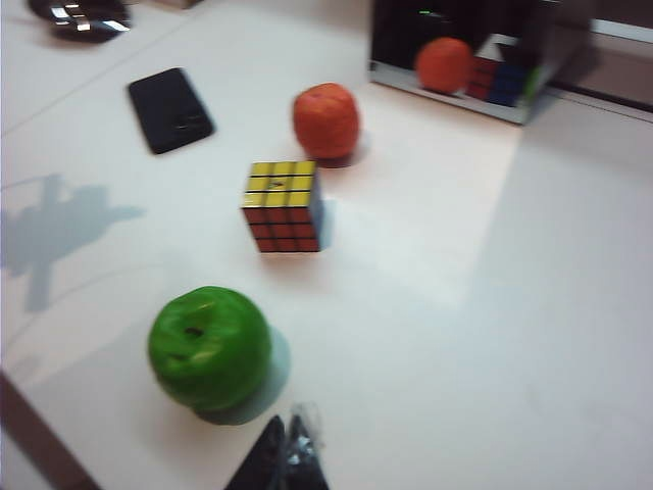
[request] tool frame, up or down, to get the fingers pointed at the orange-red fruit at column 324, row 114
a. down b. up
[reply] a. down
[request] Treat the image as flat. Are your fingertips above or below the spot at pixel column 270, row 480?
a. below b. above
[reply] b. above
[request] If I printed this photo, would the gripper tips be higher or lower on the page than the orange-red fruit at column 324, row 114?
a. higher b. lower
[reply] b. lower
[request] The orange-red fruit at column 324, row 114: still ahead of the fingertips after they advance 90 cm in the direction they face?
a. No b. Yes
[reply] a. No
